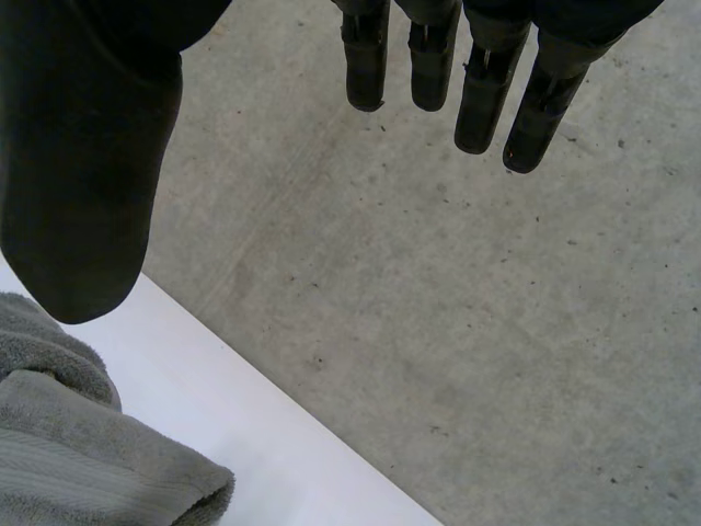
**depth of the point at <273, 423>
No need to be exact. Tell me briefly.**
The depth of the point at <273, 423> is 61 cm.

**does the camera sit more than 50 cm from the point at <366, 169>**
yes

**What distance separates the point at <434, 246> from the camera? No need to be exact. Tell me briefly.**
Measured from the camera, the point at <434, 246> is 65 cm away.

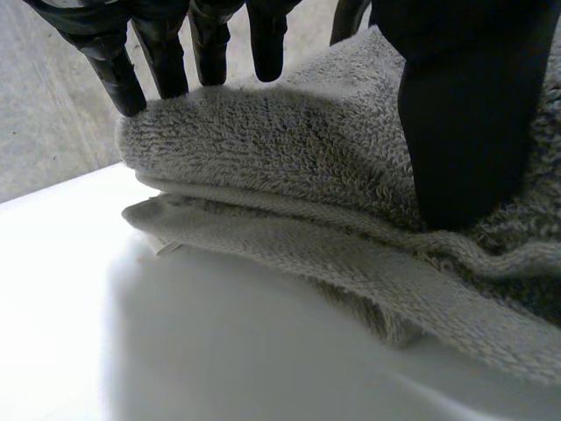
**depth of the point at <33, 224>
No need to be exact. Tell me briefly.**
The depth of the point at <33, 224> is 42 cm.

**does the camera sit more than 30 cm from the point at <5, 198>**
yes

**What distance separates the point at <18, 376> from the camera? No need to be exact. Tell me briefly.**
Measured from the camera, the point at <18, 376> is 23 cm away.

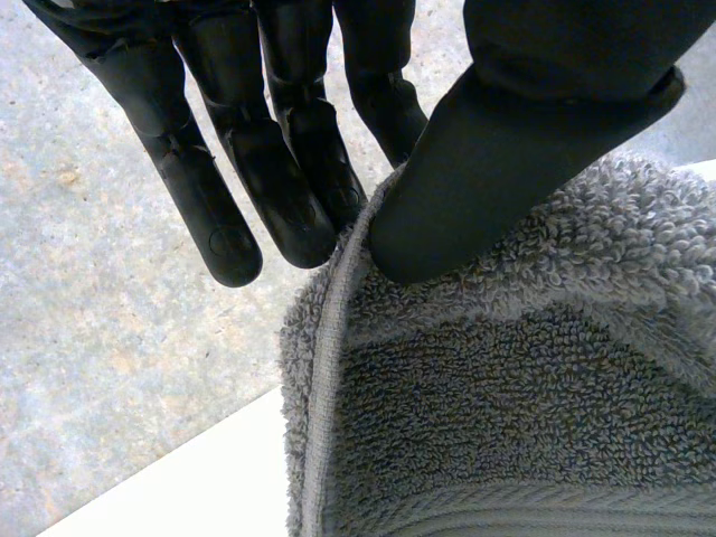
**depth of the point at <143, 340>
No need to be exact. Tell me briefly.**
The depth of the point at <143, 340> is 63 cm.

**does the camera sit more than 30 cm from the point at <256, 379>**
yes

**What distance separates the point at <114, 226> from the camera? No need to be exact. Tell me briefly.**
Measured from the camera, the point at <114, 226> is 62 cm away.

